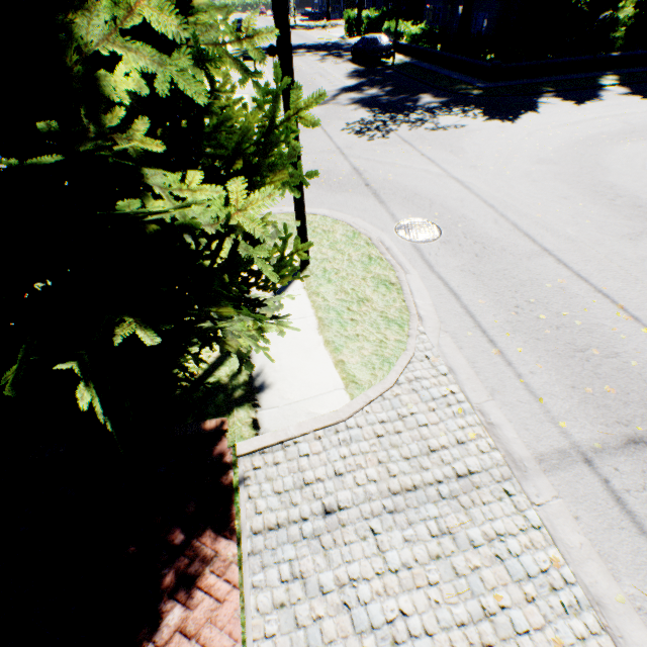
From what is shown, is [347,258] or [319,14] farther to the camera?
[319,14]

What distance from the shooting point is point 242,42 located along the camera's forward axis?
10.8 ft

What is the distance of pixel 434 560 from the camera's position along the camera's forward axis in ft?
11.2

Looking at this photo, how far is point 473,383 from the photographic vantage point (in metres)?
4.93

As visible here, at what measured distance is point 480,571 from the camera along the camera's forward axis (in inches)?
131

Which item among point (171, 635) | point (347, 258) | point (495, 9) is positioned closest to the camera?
point (171, 635)

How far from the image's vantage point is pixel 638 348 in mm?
5273

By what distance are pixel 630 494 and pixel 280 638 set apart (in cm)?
418

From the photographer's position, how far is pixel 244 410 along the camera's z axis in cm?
469

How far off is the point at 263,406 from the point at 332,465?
1.29 meters

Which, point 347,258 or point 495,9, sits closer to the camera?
point 347,258

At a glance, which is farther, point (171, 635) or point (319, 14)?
point (319, 14)

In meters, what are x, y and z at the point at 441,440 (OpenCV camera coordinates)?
(1.57, 1.56, 4.31)

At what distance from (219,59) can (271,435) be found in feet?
13.4

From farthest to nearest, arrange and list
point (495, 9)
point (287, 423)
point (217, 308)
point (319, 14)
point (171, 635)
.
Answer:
point (319, 14) → point (495, 9) → point (287, 423) → point (171, 635) → point (217, 308)

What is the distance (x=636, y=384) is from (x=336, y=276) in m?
5.17

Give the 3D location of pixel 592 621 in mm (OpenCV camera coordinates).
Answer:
(2546, 2813, 3057)

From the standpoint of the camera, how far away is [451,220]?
328 inches

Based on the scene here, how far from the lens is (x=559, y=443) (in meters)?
4.24

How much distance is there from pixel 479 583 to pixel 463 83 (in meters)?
24.1

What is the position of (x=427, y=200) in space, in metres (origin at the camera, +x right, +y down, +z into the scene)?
(2.93, -3.47, 9.15)

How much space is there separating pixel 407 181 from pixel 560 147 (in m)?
6.35

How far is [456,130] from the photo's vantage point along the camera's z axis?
43.9 ft
